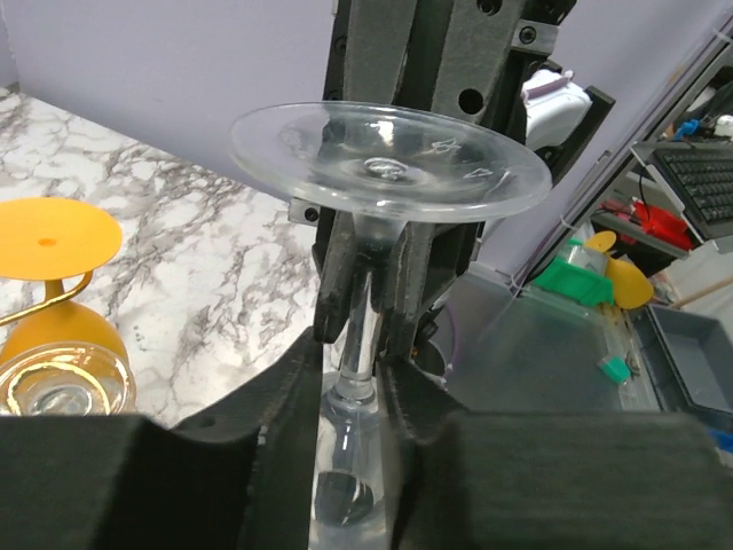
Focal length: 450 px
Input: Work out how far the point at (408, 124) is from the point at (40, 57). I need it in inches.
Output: 38.3 inches.
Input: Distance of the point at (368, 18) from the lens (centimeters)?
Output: 14.1 centimeters.
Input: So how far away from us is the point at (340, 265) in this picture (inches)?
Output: 4.2 inches.
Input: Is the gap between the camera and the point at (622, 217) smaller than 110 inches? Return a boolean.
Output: True
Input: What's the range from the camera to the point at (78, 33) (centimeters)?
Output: 75.6 centimeters.
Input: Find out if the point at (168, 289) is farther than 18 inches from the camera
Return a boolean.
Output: True
